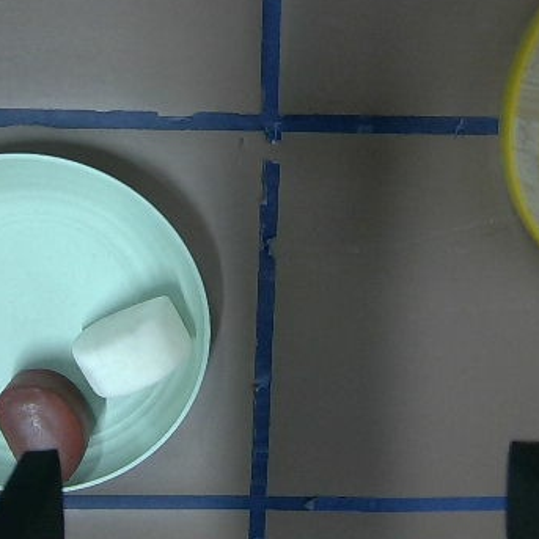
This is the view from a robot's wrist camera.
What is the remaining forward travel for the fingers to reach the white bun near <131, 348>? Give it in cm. about 22.4cm
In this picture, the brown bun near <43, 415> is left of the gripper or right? left
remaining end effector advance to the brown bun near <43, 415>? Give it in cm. about 22.7cm
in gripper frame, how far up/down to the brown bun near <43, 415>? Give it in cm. 8.3cm down
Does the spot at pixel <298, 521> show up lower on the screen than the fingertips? yes
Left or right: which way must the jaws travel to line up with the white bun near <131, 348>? left
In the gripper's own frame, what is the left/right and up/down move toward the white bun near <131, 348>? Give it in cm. 6.3cm left, 4.4cm down
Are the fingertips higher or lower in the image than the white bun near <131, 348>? lower
